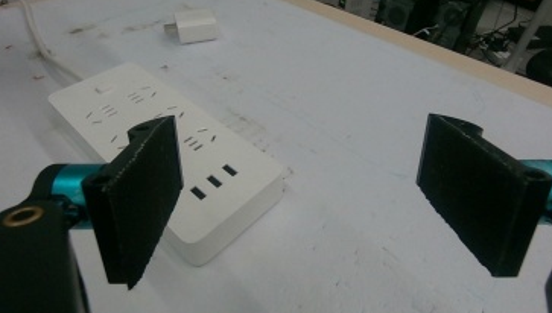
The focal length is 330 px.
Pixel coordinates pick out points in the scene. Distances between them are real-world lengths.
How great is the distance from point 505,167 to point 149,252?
9.0cm

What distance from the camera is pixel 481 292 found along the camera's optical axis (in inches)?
8.09

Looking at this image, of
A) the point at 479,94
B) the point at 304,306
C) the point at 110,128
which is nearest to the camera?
the point at 304,306

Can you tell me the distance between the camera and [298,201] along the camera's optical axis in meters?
0.252

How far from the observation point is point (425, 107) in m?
0.336

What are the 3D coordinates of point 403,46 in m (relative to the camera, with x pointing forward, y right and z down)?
(0.437, 0.169, -0.146)

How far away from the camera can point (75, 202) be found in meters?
0.079

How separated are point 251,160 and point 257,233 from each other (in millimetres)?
52

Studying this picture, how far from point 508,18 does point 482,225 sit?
251.0 cm

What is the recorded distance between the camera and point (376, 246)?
0.742ft

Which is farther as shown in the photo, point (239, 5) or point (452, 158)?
point (239, 5)

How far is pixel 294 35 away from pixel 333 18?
0.284ft

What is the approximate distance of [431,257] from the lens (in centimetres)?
22.1

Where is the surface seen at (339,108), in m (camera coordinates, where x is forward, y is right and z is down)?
(0.333, 0.064, -0.048)

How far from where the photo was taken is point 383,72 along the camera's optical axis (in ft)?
1.254

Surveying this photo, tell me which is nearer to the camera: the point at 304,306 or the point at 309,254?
the point at 304,306

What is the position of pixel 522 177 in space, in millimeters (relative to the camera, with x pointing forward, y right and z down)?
(71, 53, 4)

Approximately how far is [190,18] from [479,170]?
407 millimetres

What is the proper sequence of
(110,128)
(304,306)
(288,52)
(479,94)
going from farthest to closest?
1. (288,52)
2. (479,94)
3. (110,128)
4. (304,306)

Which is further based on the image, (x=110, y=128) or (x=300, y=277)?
(x=110, y=128)

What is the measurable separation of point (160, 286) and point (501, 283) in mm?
214

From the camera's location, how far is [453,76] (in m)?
0.377

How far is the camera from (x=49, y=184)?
0.081m
